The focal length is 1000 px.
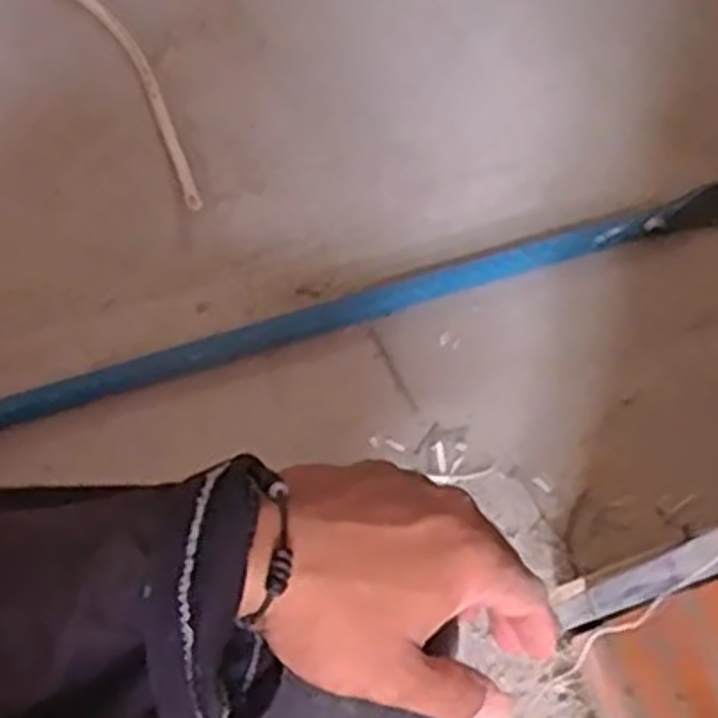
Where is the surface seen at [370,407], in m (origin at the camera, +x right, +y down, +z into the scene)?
(0.008, 0.038, 0.762)

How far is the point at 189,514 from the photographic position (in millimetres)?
336

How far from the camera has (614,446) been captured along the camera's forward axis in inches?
30.13

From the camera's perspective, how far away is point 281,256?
0.812 metres

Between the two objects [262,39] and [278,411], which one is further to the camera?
[262,39]

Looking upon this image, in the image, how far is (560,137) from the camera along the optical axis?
870 mm

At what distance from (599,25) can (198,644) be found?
774mm

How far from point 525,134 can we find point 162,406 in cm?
38.4

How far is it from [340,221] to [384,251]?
4.5 centimetres

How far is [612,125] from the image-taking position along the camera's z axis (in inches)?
34.66

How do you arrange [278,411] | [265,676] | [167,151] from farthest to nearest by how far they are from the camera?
1. [167,151]
2. [278,411]
3. [265,676]

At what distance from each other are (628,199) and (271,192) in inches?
11.54

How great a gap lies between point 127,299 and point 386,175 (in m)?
0.240

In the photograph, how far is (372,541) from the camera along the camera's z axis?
35.4cm

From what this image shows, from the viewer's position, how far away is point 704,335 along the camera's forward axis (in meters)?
0.787

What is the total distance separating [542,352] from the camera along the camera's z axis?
0.783m

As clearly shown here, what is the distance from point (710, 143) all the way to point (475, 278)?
0.809 ft

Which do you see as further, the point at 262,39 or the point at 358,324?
the point at 262,39

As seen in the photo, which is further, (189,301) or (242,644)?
(189,301)

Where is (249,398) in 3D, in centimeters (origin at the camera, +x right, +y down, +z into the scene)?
(-8.3, 3.1, 75.3)

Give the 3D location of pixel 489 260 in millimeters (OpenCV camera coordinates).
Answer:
(102, -77, 809)

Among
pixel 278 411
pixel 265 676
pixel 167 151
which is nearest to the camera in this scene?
pixel 265 676

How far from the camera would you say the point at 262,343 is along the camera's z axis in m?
0.768
